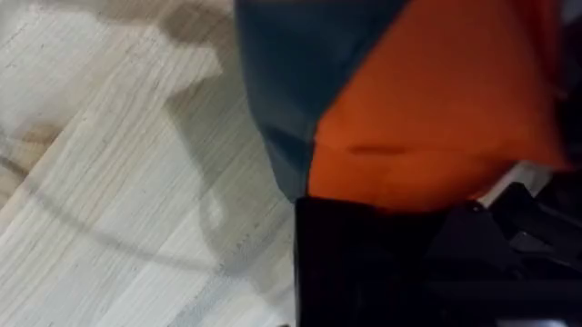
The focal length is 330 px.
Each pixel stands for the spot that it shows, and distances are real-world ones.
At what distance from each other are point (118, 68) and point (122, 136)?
41mm

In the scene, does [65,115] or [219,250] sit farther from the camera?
[219,250]

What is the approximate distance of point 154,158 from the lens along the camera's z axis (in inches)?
8.49

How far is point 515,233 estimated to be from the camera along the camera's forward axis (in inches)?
12.70

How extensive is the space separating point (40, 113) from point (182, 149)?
8.0cm

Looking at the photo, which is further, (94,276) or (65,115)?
(94,276)

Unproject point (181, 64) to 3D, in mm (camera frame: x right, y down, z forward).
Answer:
(-66, -63, 204)

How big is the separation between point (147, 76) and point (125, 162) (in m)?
0.056

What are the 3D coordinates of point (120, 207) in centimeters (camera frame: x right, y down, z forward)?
(-11.1, 2.7, 21.9)

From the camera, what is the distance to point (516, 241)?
1.065ft

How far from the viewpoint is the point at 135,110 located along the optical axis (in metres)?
0.204

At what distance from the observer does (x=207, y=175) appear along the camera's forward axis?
230mm

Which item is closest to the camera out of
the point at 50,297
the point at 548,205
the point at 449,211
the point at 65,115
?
the point at 449,211

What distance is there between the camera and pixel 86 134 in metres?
0.200

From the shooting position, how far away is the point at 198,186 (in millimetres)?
230

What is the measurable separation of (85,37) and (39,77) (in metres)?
0.034

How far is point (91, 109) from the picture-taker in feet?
0.647

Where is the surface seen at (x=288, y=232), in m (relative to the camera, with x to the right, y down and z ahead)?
(0.000, 0.052, 0.263)

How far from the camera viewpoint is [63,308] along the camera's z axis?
0.228 meters

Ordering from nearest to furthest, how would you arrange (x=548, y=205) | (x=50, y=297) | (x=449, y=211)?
(x=449, y=211) → (x=50, y=297) → (x=548, y=205)

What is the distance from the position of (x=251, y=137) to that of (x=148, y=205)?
8.3 centimetres

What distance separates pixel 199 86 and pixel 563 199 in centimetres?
36.3

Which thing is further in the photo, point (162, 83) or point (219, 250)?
point (219, 250)
